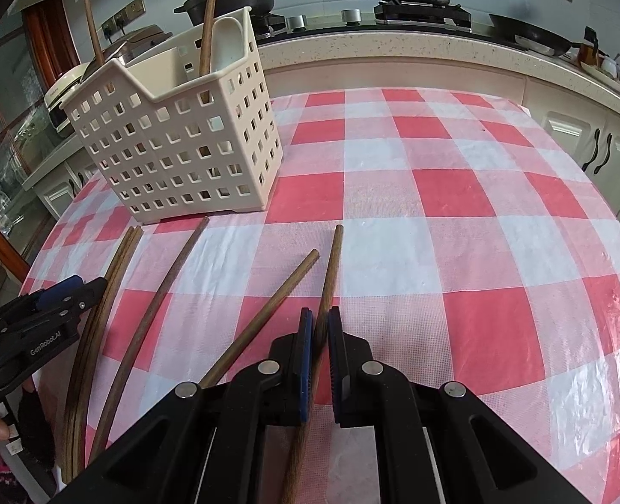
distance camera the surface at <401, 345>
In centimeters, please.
11.7 cm
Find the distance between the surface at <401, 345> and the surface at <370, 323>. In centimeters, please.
2.0 cm
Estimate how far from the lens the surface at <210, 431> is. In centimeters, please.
6.0 cm
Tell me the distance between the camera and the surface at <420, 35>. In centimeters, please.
26.0 cm
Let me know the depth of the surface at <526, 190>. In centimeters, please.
16.4 cm
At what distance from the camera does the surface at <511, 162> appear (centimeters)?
19.0 cm
